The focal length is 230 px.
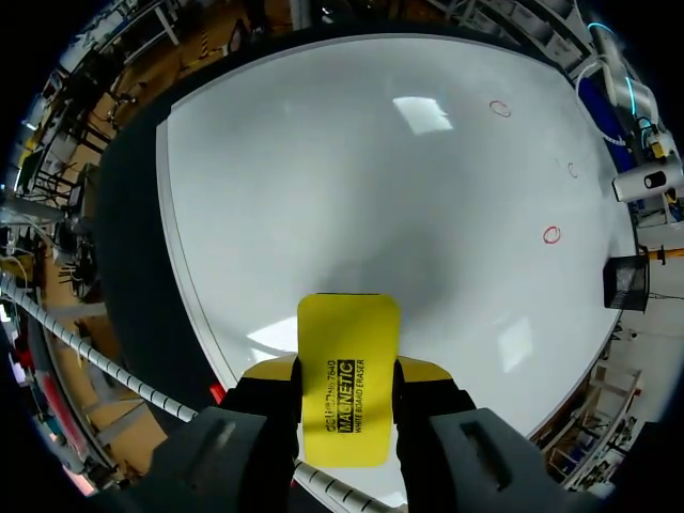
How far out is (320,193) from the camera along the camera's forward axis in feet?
0.53

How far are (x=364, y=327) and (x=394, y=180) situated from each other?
4.68 inches

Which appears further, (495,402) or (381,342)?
(495,402)

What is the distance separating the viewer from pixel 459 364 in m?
0.16

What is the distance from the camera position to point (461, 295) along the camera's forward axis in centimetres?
16.3

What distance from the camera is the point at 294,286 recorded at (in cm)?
15.8

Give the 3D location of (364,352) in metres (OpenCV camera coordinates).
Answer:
(0.008, 0.040, 0.093)

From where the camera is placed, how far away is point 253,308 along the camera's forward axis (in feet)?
0.51

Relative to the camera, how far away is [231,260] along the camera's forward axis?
6.14 inches

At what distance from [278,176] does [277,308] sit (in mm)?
100

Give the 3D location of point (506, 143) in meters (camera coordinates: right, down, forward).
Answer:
(0.172, -0.128, 0.174)

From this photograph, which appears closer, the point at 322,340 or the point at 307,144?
the point at 322,340

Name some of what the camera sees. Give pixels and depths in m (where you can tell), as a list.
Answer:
- yellow eraser [346,375]: 0.091 m
- black mesh holder [625,283]

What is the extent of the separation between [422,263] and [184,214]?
203 millimetres

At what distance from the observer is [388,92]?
170mm

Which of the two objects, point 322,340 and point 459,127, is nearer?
point 322,340

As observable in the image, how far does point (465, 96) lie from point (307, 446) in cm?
32.9

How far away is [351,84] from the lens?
0.552 feet
